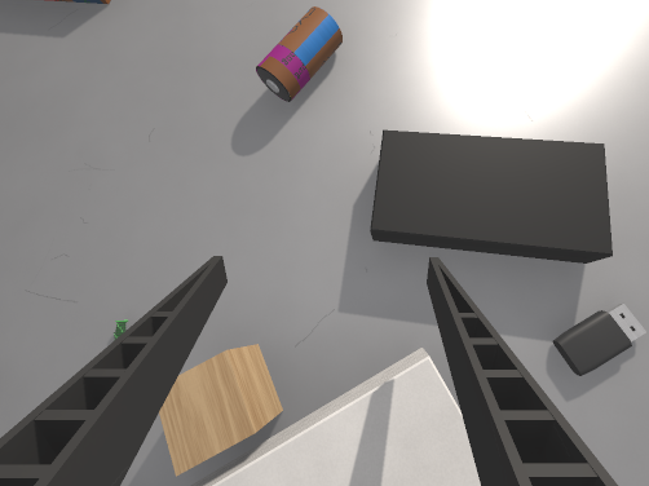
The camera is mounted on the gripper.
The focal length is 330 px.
**The plug sideways from the fingers: how far, in meters?**
right: 0.115

**How far ahead, along the approach direction, is the plug from the gripper fingers, in meters? Leave out the unit.**
0.015

**How far off are the gripper fingertips from pixel (591, 127), in meters? Leave out the unit.**
0.168

**Looking down the gripper's axis, how far ahead of the tips is the battery, in meters? Leave out the unit.**
0.117

**Euclidean distance, fingertips → the box @ (493, 195), in meters? Leave out the unit.**
0.088

**Test item: indicate whether the battery is located left or right of the gripper.**
left

